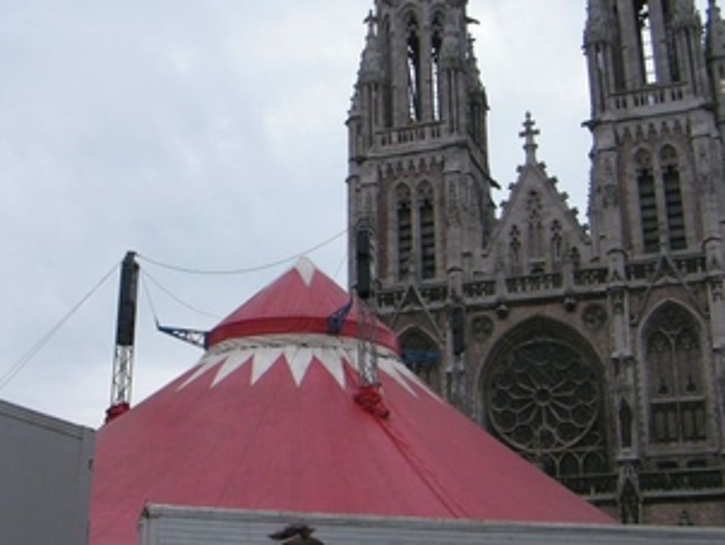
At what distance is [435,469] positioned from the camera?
65.0 ft

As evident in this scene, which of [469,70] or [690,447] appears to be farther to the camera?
[469,70]

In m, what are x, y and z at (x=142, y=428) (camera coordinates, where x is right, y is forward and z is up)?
(-4.11, 21.39, -2.93)

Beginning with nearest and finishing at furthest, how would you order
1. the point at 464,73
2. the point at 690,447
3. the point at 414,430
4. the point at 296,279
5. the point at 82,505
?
the point at 82,505 < the point at 414,430 < the point at 296,279 < the point at 690,447 < the point at 464,73

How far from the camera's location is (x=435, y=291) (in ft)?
140

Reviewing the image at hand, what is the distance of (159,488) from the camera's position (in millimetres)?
18476

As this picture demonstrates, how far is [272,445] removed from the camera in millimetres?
19515

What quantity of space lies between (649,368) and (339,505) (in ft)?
80.3

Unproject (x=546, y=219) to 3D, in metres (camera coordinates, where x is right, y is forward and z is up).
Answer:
(6.70, 43.55, 1.95)

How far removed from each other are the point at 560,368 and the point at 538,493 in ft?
65.9

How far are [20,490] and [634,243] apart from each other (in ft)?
119

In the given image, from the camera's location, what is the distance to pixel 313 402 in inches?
836

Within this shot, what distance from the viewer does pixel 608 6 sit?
46.0 m

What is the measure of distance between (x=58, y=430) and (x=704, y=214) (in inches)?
1406

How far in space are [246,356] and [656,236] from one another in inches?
879

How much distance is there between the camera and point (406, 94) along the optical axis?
1859 inches

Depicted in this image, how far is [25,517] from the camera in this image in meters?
7.61

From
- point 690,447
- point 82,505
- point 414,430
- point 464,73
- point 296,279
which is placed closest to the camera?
point 82,505

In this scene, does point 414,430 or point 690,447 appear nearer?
point 414,430

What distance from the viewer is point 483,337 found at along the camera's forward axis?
4181 centimetres

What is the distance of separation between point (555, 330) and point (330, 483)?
2429 cm

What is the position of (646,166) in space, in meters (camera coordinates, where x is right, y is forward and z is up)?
(10.10, 42.74, 3.80)

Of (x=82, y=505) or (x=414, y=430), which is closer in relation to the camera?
(x=82, y=505)
